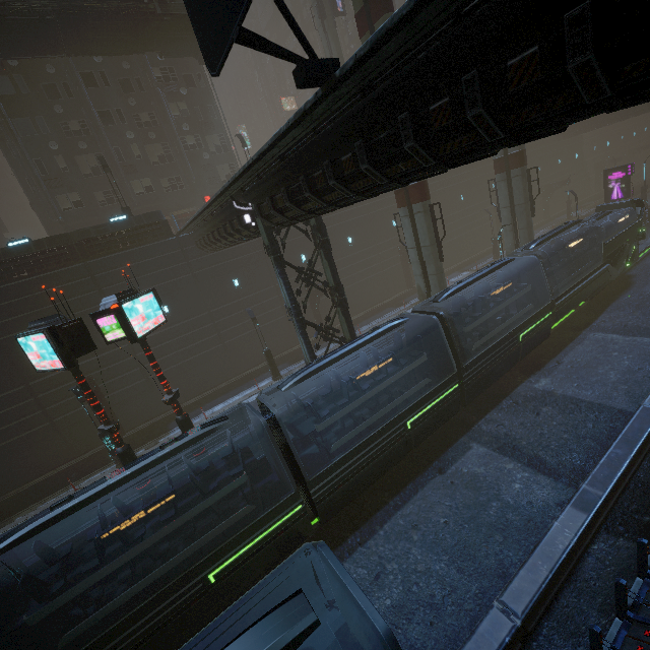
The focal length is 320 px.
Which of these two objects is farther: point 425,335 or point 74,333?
point 425,335

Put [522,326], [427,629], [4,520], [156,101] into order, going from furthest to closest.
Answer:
[156,101], [4,520], [522,326], [427,629]

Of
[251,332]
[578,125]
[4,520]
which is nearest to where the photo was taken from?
[4,520]

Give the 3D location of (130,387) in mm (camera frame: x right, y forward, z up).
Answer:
(-14026, 23438, -4504)

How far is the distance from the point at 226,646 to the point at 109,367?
2304cm

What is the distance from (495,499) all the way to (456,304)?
8.93m

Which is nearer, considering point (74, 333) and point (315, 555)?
point (74, 333)

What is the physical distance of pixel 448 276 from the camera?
3612 cm

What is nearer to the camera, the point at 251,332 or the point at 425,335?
the point at 425,335

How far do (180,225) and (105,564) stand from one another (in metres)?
32.1

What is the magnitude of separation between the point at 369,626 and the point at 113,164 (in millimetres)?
37998

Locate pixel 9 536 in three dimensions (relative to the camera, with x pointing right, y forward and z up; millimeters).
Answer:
(-7736, 7973, -5195)

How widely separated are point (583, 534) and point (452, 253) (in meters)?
35.1

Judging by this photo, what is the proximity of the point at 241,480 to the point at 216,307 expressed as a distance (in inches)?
735

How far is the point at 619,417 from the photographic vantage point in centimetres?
1334

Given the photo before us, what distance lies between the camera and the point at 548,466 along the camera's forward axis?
40.2 feet

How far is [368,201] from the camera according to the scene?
3247cm

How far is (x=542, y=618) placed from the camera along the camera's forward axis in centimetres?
834

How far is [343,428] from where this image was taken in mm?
13555

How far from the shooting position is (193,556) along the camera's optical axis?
992cm

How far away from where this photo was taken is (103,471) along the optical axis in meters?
19.6

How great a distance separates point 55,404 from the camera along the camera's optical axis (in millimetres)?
21344

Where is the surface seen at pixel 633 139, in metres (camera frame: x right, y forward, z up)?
(60.34, 63.62, 36.29)
